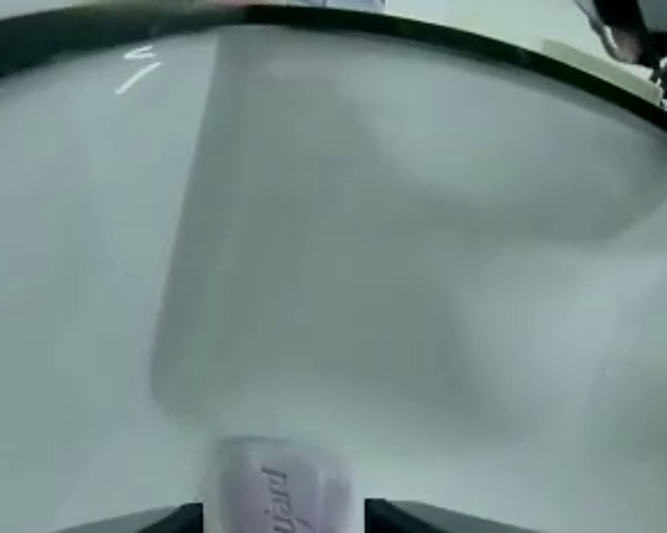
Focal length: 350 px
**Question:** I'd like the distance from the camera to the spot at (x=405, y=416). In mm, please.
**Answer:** 160

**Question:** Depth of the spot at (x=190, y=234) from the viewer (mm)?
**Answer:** 167

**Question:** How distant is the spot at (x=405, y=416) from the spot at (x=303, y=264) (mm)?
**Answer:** 95

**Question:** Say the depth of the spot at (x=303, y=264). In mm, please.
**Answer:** 187

